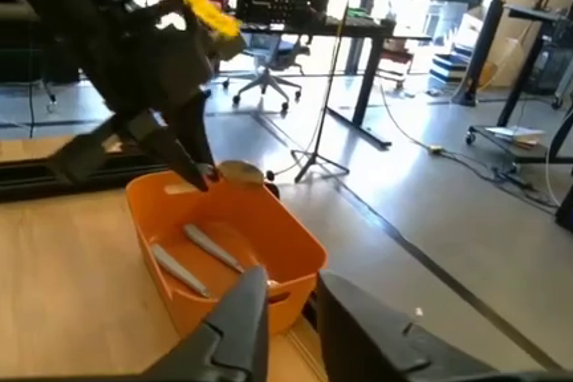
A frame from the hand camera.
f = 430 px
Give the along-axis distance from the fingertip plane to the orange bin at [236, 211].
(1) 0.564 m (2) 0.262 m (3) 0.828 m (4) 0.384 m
(4) 0.384 m
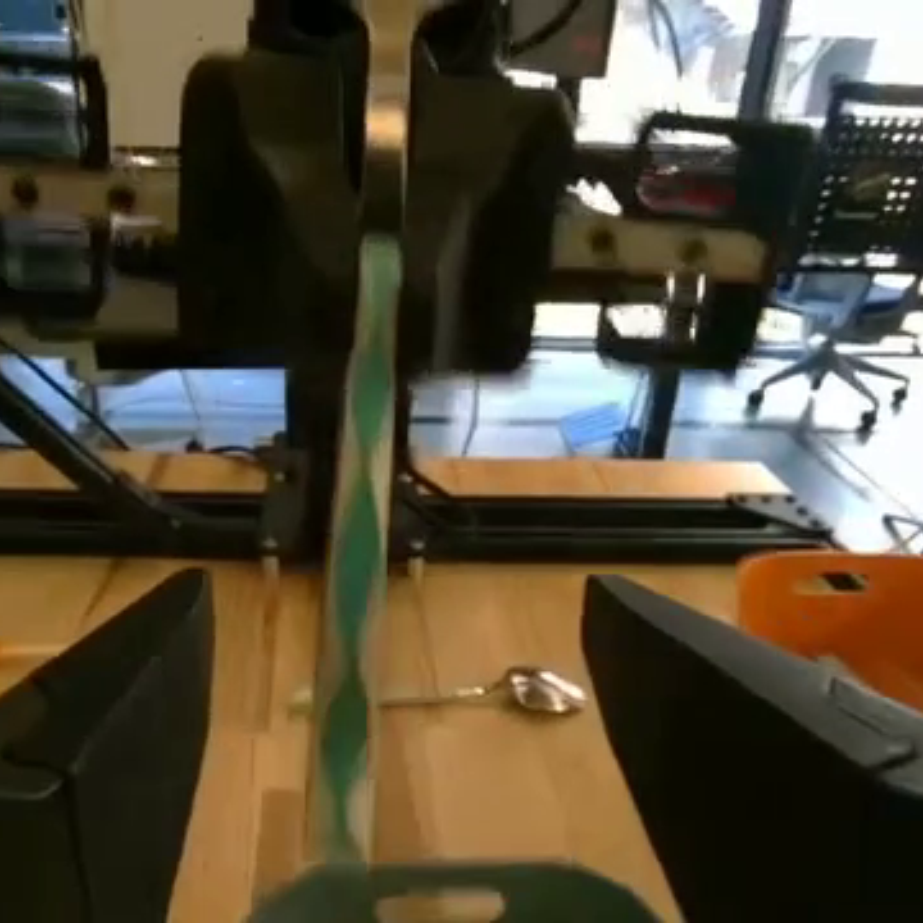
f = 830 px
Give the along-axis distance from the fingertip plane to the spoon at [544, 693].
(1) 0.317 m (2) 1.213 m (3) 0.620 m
(1) 0.317 m
